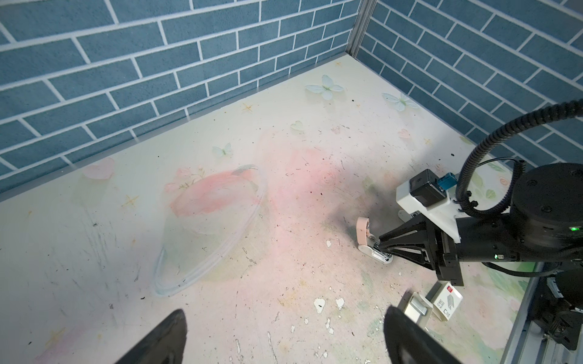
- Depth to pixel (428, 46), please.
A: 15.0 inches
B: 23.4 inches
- B
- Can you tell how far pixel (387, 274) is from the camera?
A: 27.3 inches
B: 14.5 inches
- B
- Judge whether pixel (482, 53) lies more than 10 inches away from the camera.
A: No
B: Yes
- B
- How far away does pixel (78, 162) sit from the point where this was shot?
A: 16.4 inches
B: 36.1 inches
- A
